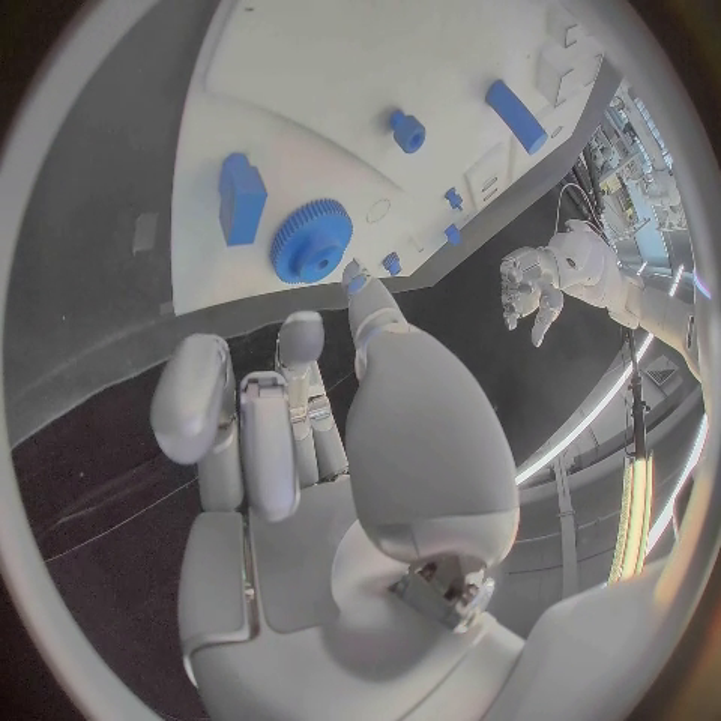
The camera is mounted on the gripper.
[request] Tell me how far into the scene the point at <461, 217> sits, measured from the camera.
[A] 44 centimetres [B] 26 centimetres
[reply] B
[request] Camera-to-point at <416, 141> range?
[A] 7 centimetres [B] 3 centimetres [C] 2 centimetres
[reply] A
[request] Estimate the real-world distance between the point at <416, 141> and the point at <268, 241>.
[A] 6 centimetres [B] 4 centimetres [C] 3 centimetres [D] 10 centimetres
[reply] D
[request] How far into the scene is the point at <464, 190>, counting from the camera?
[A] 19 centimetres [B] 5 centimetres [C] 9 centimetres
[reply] A
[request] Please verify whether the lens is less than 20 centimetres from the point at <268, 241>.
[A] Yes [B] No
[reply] A
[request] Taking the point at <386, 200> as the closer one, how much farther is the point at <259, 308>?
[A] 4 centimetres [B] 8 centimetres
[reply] A
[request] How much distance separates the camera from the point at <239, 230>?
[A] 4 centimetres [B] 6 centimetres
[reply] B
